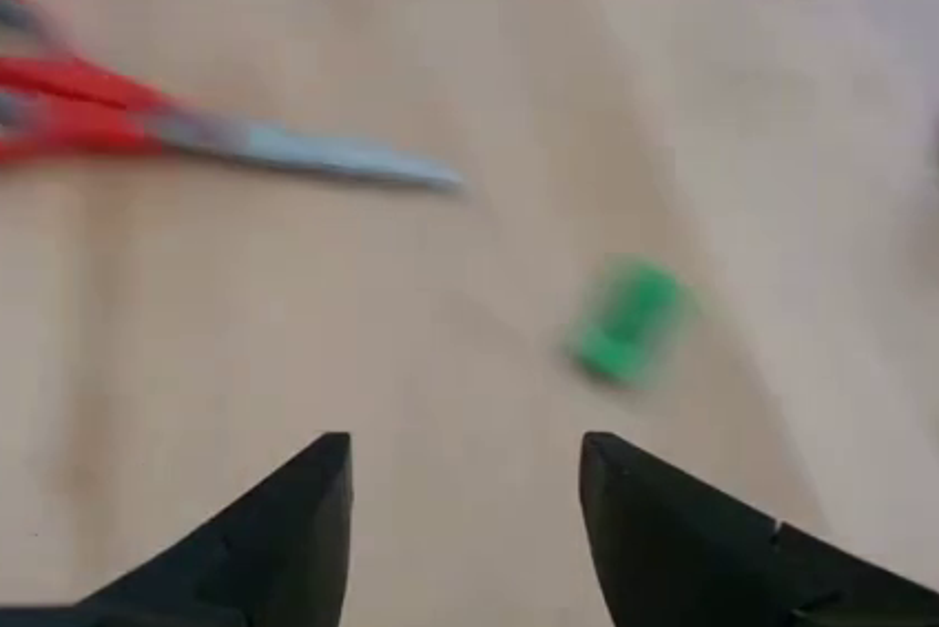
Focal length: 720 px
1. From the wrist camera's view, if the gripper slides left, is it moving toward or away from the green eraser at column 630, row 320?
Away from
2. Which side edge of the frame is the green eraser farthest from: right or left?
Left
